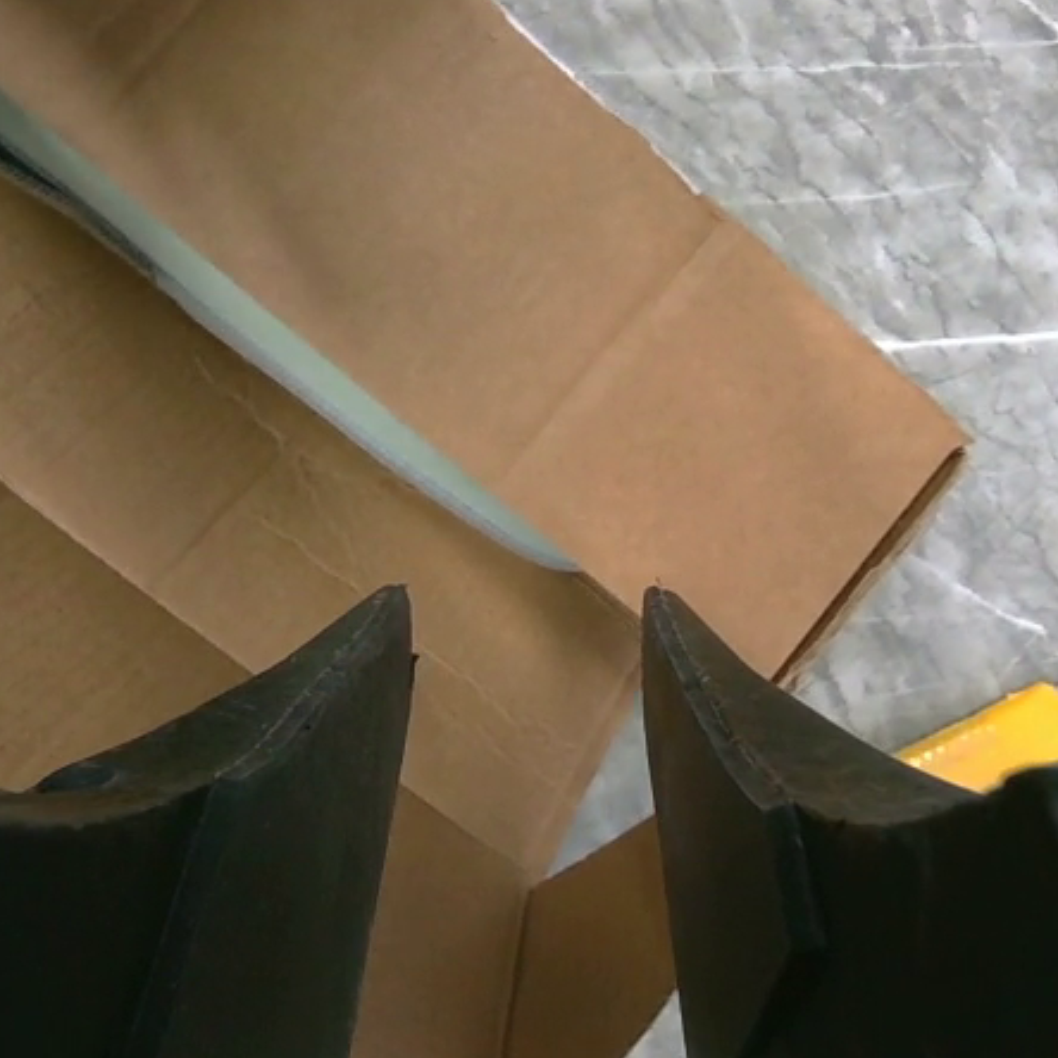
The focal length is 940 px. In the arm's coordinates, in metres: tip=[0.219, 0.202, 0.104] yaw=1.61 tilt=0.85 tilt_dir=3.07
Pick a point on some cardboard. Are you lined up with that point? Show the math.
Cardboard: at (58, 518)
Spot straight below the gripper: (496, 555)
Gap right in the image ≈ -0.093 m
Gap up in the image ≈ 0.012 m
Image right, in the arm's axes = (cos(yaw), sin(yaw)) = (cos(1.61), sin(1.61)) = (-0.039, 0.999)
Image up, in the arm's axes = (-sin(yaw), cos(yaw)) = (-0.999, -0.039)
Move = gap right × image right + gap up × image up = -0.093 × (-0.039, 0.999) + 0.012 × (-0.999, -0.039) = (-0.008, -0.093) m
Target = tip + move = (0.219, 0.202) + (-0.008, -0.093) = (0.211, 0.109) m
Length of the move = √((-0.008)² + (-0.093)²) = 0.093 m
Lined up (within 0.02 m)? 0.093 ≥ 0.02, so no
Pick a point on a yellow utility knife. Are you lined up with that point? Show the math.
Yellow utility knife: at (1032, 727)
Spot straight below the gripper: (496, 555)
Gap right in the image ≈ 0.148 m
Gap up in the image ≈ -0.050 m
Image right, in the arm's axes = (cos(yaw), sin(yaw)) = (cos(1.61), sin(1.61)) = (-0.039, 0.999)
Image up, in the arm's axes = (-sin(yaw), cos(yaw)) = (-0.999, -0.039)
Move = gap right × image right + gap up × image up = 0.148 × (-0.039, 0.999) + (-0.050) × (-0.999, -0.039) = (0.044, 0.150) m
Target = tip + move = (0.219, 0.202) + (0.044, 0.150) = (0.263, 0.352) m
Length of the move = √(0.044² + 0.150²) = 0.156 m
Lined up (within 0.02 m)? 0.156 ≥ 0.02, so no
